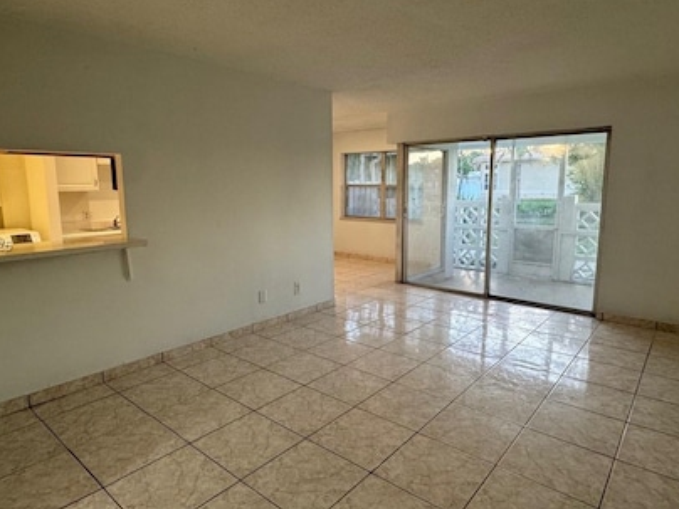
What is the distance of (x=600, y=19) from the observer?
2524 mm

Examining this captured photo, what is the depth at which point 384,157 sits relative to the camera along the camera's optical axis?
7170 millimetres

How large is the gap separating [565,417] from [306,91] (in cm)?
357

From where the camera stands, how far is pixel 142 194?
307 cm

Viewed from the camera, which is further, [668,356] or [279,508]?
[668,356]

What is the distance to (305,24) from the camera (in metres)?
2.57

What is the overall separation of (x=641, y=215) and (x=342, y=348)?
3103 mm

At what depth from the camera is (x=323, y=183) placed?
4.58 metres

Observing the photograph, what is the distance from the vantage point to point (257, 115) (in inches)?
150

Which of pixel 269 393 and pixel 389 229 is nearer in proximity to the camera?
pixel 269 393

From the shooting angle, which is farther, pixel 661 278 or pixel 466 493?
pixel 661 278

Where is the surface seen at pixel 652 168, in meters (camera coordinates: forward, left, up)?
(3.89, -2.90, 0.80)

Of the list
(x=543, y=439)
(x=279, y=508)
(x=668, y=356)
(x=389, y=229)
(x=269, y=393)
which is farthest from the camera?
(x=389, y=229)

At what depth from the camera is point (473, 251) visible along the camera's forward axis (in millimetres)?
6065

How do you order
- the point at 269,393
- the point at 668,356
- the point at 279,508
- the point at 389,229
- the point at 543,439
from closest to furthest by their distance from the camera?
the point at 279,508 → the point at 543,439 → the point at 269,393 → the point at 668,356 → the point at 389,229

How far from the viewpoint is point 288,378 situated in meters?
3.04

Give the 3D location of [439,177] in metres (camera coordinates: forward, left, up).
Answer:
(6.14, -1.47, 1.15)

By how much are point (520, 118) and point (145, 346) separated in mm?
4333

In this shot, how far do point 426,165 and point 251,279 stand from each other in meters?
3.32

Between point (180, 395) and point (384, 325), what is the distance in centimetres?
209

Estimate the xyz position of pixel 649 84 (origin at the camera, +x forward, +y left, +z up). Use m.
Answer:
(3.81, -2.83, 1.56)

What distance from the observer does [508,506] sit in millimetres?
1829

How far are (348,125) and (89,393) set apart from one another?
17.7ft
